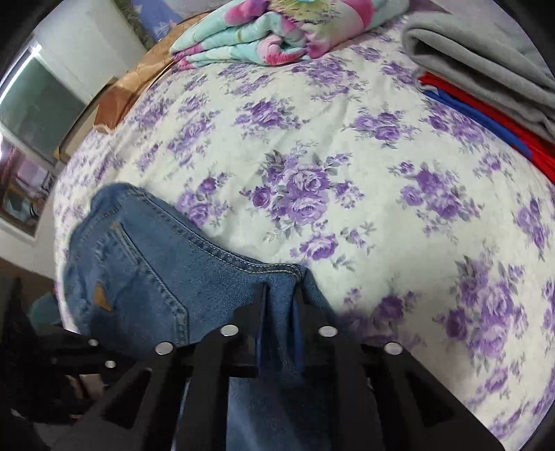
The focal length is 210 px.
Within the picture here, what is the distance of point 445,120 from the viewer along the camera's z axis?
0.437 feet

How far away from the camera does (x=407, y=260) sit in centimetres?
11.4

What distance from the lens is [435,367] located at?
0.274 feet

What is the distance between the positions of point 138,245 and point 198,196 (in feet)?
0.214

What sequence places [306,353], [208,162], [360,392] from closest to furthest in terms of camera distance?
1. [360,392]
2. [306,353]
3. [208,162]

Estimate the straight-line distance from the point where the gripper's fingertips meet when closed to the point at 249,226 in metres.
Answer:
0.056

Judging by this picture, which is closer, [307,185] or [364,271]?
[364,271]

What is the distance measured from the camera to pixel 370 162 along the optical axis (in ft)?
0.473

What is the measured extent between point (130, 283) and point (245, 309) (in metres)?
0.107

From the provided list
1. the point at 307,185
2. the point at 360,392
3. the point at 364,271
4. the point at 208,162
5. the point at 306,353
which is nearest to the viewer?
the point at 360,392

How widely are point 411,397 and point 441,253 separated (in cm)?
9.9

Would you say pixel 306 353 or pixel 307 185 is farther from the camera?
pixel 307 185

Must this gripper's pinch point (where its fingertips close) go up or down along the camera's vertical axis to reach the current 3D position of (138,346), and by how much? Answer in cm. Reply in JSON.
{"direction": "down", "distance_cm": 4.6}

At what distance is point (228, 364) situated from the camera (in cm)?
6.4

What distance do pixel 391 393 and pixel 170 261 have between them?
144 mm

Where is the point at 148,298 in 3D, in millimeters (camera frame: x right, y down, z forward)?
(-93, 45, 129)

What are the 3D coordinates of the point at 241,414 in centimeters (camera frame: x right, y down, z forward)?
(-2.1, 10.2, 9.0)

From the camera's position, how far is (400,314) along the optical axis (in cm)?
10.5

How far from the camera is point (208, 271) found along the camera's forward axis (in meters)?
0.127

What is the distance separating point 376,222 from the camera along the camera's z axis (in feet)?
0.423

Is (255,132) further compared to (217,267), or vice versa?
(255,132)

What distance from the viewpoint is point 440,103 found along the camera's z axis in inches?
5.51

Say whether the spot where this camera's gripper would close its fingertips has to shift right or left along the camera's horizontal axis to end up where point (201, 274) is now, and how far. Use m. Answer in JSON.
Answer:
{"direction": "left", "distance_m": 0.049}

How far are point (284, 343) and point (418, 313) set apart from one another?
3.14 inches

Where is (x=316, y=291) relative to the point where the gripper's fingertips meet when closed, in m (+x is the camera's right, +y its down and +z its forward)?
(0.021, -0.004, -0.006)

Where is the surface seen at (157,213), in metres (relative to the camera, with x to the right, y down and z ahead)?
(-0.094, -0.018, 0.147)

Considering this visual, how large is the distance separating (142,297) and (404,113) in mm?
269
